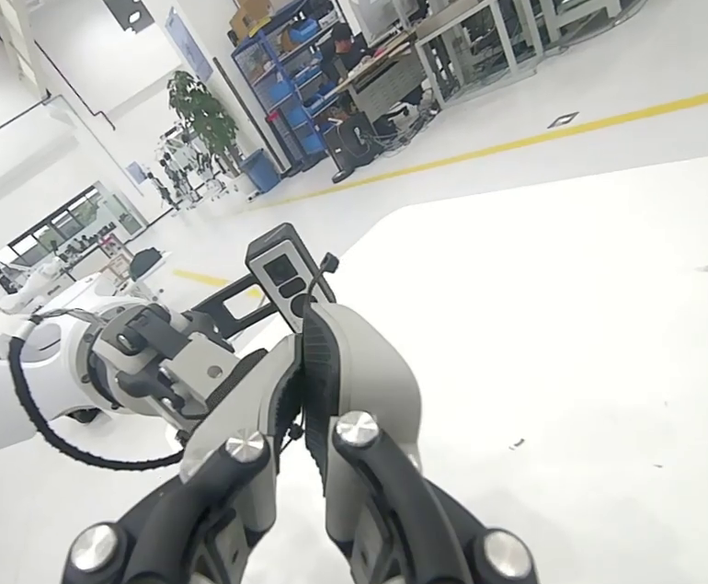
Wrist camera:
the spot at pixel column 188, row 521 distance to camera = 6.5 cm.
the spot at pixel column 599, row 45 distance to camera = 316.5 cm.
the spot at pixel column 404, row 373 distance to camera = 10.1 cm.
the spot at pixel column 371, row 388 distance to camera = 9.7 cm.
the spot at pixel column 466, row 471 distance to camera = 30.6 cm.
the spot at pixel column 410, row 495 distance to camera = 7.2 cm.
